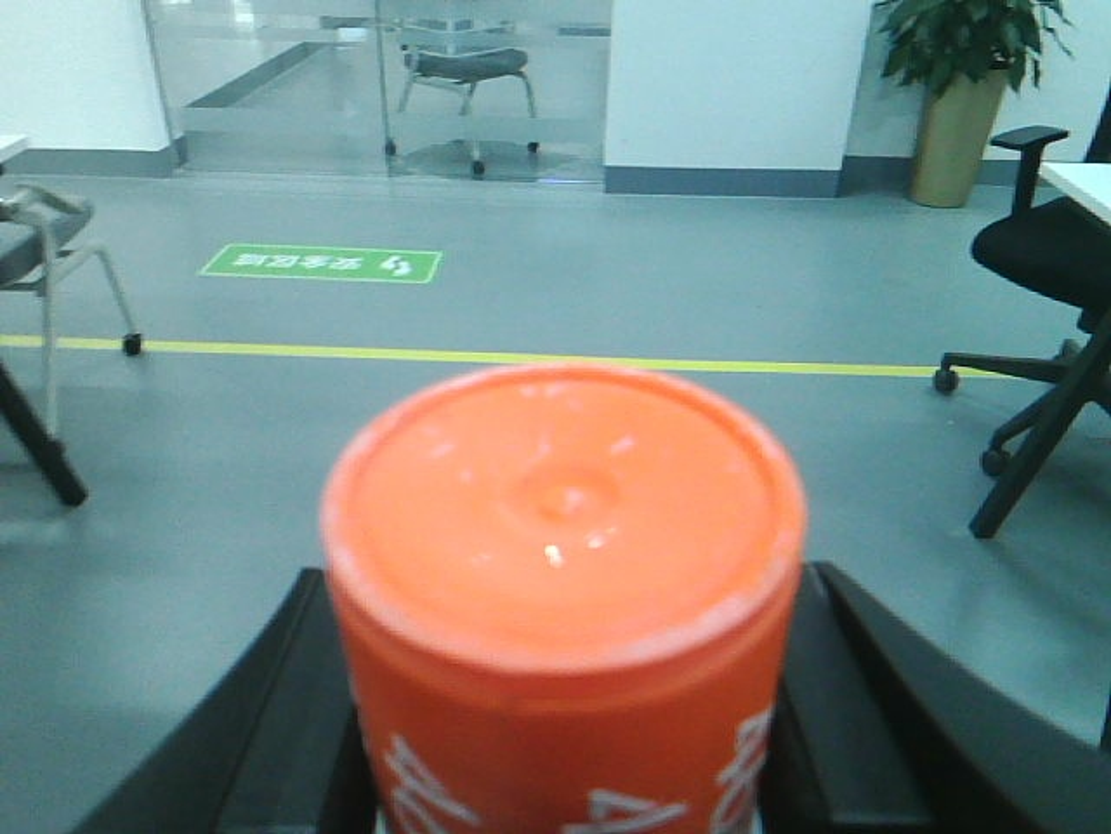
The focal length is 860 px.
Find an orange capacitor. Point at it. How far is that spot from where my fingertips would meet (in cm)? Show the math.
Where the fingertips would meet: pixel (556, 602), depth ≈ 12.0 cm
Orange capacitor: pixel (563, 572), depth ≈ 7.5 cm
Ahead = object depth − fingertip depth = 7.5 − 12.0 = -4.5 cm
Right of the fingertips ≈ 0.1 cm
Down from the fingertips ≈ -1.4 cm
Distance = √(ahead² + right² + down²) = √((-4.5)² + 0.1² + (-1.4)²) = 4.7 cm
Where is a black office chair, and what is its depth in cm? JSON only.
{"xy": [1042, 278], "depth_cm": 167.8}
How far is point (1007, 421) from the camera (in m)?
2.04
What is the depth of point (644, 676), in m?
0.07
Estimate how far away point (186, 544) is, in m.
1.67
